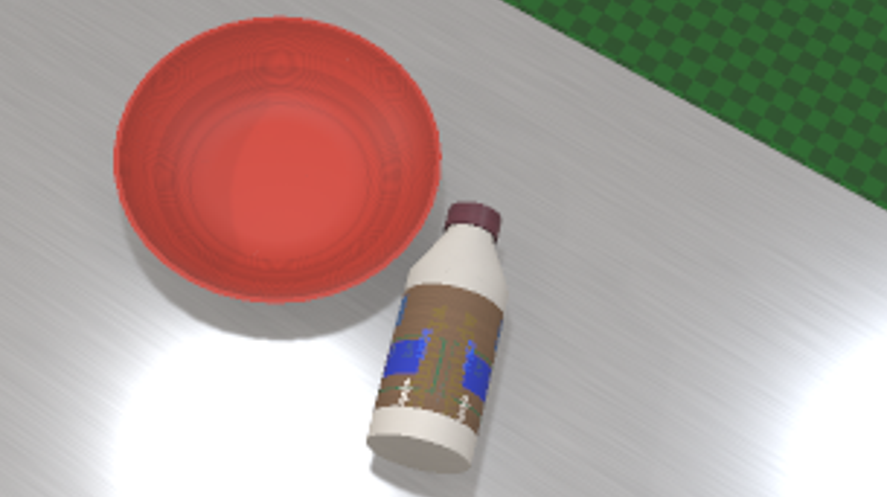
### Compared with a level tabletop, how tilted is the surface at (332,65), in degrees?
44°

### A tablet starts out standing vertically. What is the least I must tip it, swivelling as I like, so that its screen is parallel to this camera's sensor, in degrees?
64°

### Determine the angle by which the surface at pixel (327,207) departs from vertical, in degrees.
90°

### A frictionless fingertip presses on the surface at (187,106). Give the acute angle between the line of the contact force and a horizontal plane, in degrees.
53°

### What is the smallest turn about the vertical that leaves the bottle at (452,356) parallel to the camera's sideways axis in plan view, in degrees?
78°

